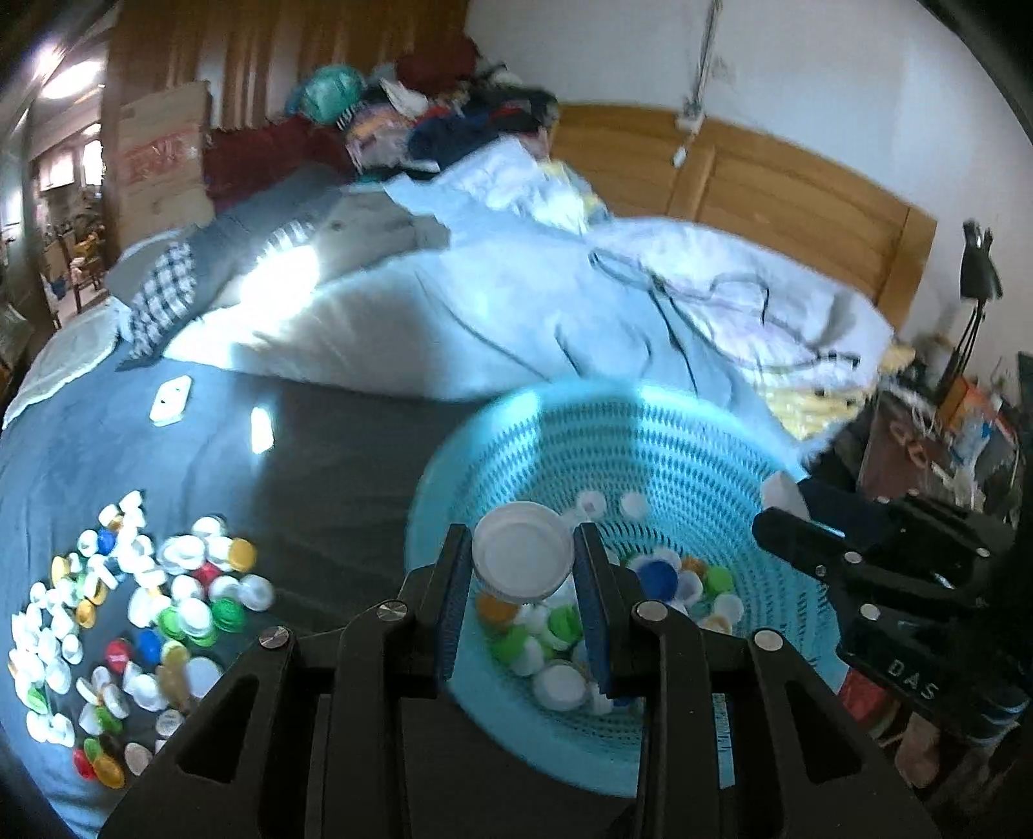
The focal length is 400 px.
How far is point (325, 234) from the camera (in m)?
0.67
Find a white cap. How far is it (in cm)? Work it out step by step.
Pixel: (521, 543)
Endpoints: (522, 501), (522, 603)
Apparent size = 603 - 501 = 102 px
True size ≈ 3.1 cm
Distance = focal length * true size / apparent size = 400 * 3.1 / 102 = 12.2 cm
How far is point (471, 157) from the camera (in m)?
1.13
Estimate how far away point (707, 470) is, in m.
0.38
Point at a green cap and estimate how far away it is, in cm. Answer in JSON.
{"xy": [507, 648], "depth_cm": 25.7}
